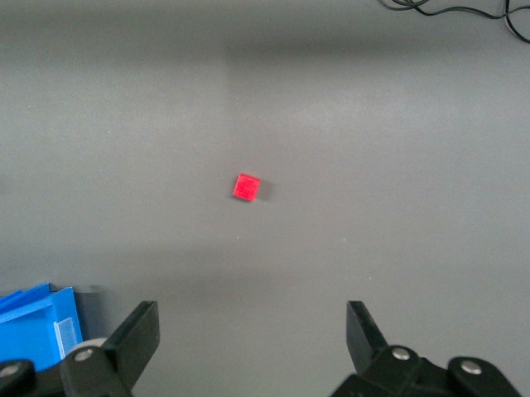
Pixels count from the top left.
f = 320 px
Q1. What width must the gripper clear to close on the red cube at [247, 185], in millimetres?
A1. 39 millimetres

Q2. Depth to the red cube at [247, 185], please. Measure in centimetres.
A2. 55.4 centimetres

